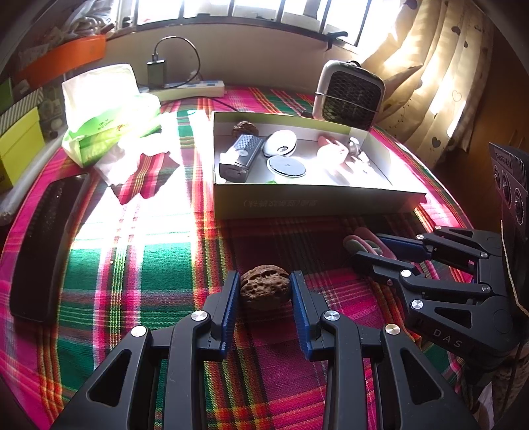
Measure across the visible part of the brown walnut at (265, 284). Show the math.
True size ≈ 2.6 cm
Opposite edges: (265, 265), (265, 310)
Size in the image = 310 - 265 = 45 px
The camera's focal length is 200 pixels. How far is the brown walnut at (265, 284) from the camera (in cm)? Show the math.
Distance = focal length × true size / size in the image = 200 × 2.6 / 45 = 11.6 cm
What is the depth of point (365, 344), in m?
0.062
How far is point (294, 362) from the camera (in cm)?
10.0
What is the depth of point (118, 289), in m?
0.107
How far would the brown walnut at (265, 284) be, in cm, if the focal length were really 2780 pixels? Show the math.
Distance = focal length × true size / size in the image = 2780 × 2.6 / 45 = 160.6 cm
